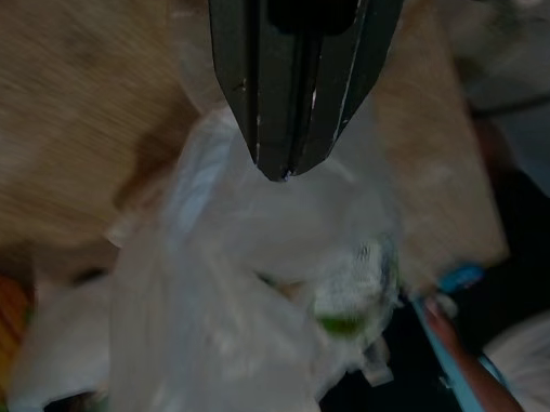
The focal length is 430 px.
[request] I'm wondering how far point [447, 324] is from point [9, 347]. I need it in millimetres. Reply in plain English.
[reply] My estimate is 842mm.
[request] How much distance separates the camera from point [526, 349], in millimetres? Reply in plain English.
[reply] Roughly 890mm from the viewpoint.
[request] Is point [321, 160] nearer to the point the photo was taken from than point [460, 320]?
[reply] Yes
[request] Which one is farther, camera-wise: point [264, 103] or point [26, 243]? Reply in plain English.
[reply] The more distant is point [26, 243].
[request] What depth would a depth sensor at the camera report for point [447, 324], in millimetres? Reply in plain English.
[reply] Roughly 914mm.
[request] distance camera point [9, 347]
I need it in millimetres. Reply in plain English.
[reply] The depth is 302mm.
